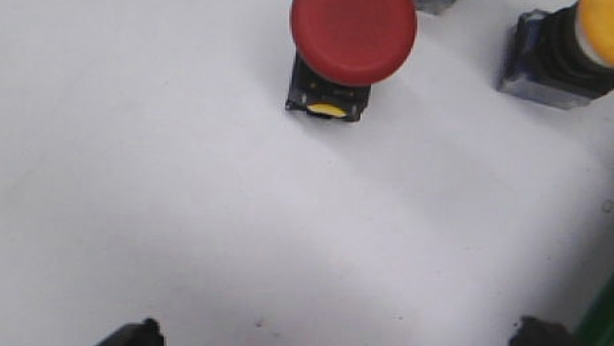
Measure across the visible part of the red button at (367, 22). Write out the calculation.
True span ≈ 3.8 cm
Edges: (291, 22), (415, 22)
Apparent span = 415 - 291 = 124 px
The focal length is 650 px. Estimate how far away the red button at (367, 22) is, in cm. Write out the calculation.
Depth = focal length · true span / apparent span = 650 · 3.8 / 124 = 19.9 cm
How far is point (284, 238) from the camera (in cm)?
26.3
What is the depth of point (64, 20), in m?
0.255
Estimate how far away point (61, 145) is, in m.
0.252
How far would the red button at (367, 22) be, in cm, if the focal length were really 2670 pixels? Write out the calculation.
Depth = focal length · true span / apparent span = 2670 · 3.8 / 124 = 81.8 cm
